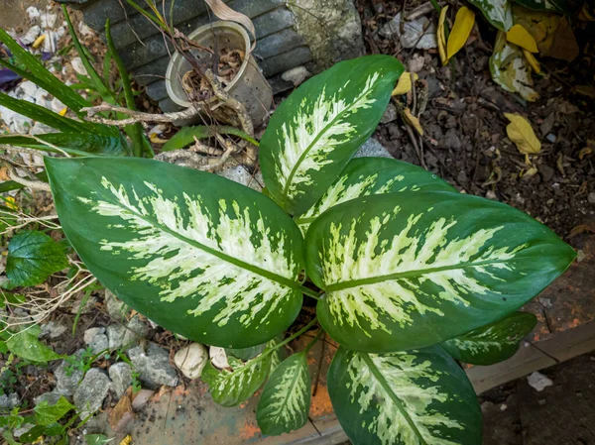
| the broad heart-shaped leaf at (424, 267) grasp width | 4 inches |
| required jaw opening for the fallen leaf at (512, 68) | 2 inches |
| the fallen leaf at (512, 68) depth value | 28 inches |
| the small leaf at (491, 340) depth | 21 inches |
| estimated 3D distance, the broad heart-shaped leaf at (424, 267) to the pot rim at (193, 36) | 15 inches |
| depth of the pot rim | 24 inches |
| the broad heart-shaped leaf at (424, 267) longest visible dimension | 8 inches |
